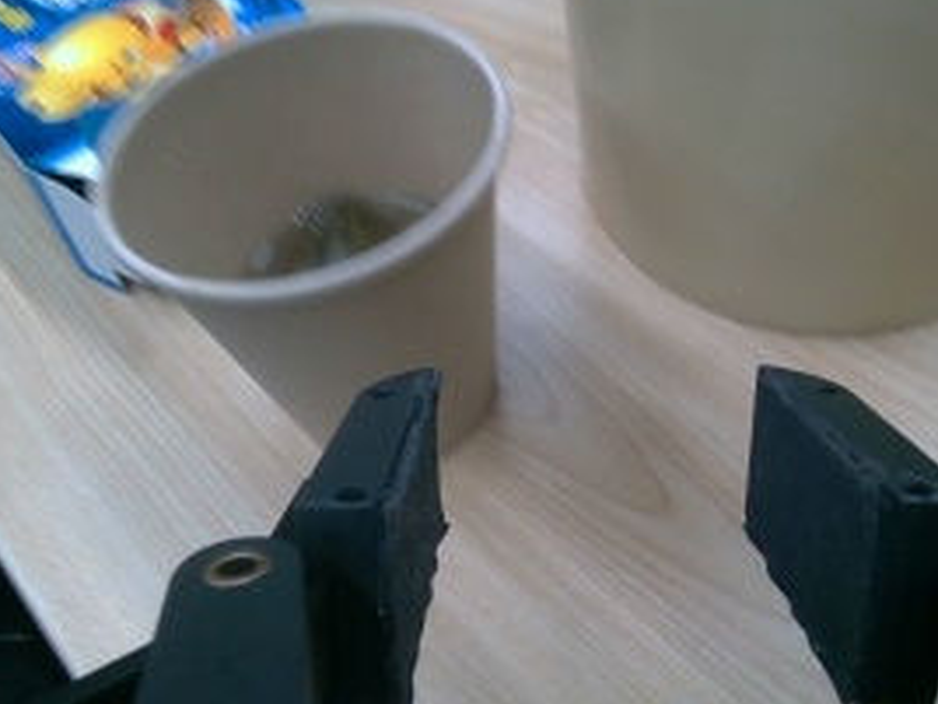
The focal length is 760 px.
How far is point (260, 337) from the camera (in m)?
0.129
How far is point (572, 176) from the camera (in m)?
0.244
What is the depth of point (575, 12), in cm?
18.4
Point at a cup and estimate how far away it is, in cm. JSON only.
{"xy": [848, 103], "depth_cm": 14.7}
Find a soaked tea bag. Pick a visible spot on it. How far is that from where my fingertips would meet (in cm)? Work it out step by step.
Where the fingertips would meet: pixel (590, 415), depth ≈ 11.2 cm
Soaked tea bag: pixel (348, 222), depth ≈ 18.0 cm
Ahead = object depth - fingertip depth = 18.0 - 11.2 = 6.8 cm
Right of the fingertips ≈ -5.2 cm
Down from the fingertips ≈ -4.2 cm
Distance = √(ahead² + right² + down²) = √(6.8² + (-5.2)² + (-4.2)²) = 9.5 cm
